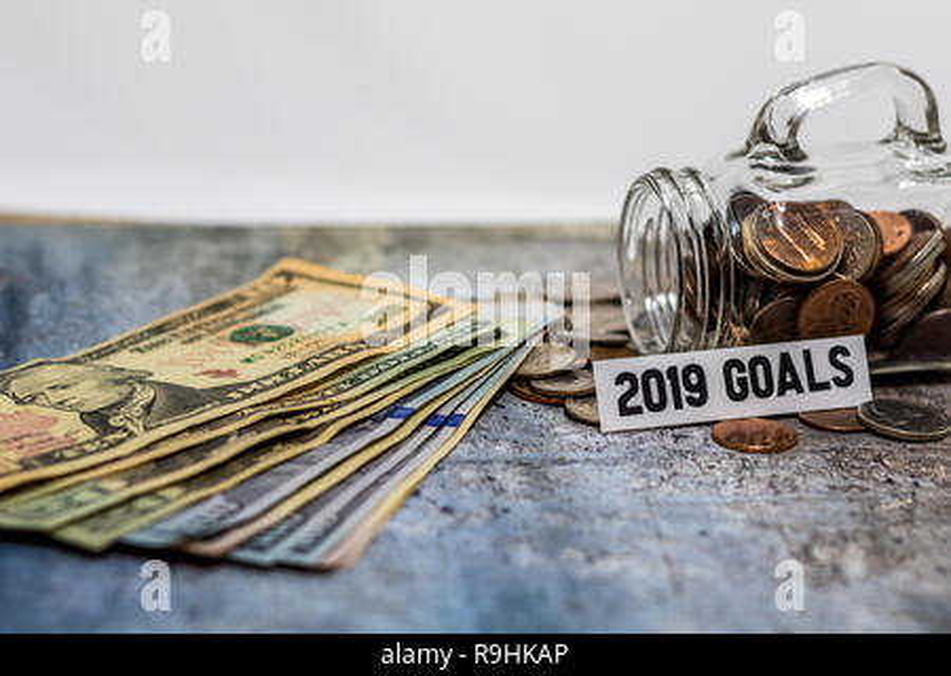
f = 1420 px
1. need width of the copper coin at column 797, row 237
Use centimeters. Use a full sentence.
In reality, the copper coin at column 797, row 237 is 2.0cm wide.
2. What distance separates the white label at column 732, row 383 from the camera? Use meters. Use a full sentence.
The white label at column 732, row 383 appears at a camera distance of 0.325m.
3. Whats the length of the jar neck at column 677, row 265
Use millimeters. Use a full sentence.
The true length of the jar neck at column 677, row 265, not its pixel size, is 43mm.
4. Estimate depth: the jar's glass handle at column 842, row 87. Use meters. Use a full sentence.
The depth of the jar's glass handle at column 842, row 87 is 0.340m.
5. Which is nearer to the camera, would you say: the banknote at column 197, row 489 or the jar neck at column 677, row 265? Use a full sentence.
In the depth comparison of the banknote at column 197, row 489 and the jar neck at column 677, row 265, the closer one is the banknote.
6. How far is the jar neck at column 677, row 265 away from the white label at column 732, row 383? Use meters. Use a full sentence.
The white label at column 732, row 383 lies at a distance from the jar neck at column 677, row 265 of about 0.032m.
